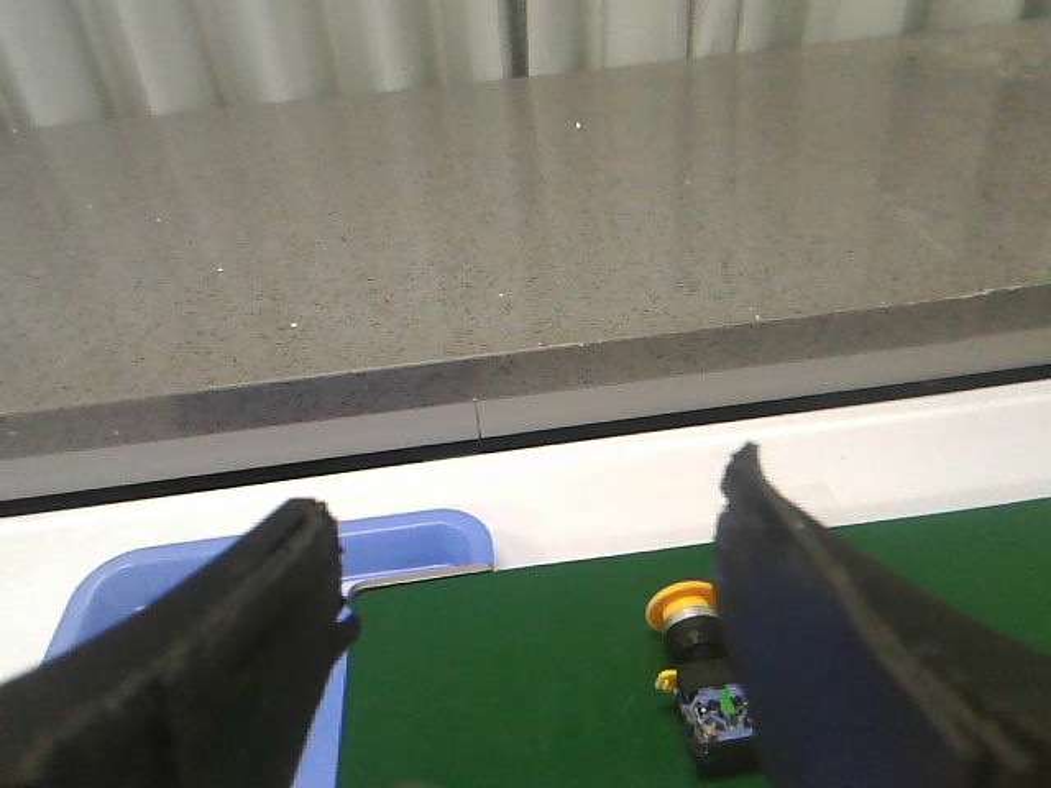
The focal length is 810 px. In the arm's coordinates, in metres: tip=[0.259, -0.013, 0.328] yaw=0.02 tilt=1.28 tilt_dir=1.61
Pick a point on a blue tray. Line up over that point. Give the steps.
Blue tray: pixel (391, 545)
Spot straight below the gripper: below the picture
Gap right in the picture ~ -0.096 m
Gap up in the picture ~ 0.271 m
Picture right, in the arm's axes = (cos(yaw), sin(yaw)) = (cos(0.02), sin(0.02)) = (1.000, 0.020)
Picture up, in the arm's axes = (-sin(yaw), cos(yaw)) = (-0.020, 1.000)
Move = gap right * picture right + gap up * picture up = -0.096 * (1.000, 0.020) + 0.271 * (-0.020, 1.000) = (-0.101, 0.269) m
Goal = tip + move = (0.259, -0.013) + (-0.101, 0.269) = (0.158, 0.256) m
Distance to move = sqrt((-0.101)**2 + 0.269**2) = 0.287 m
Already lined up (within 0.02 m)? 0.287 >= 0.02, so no
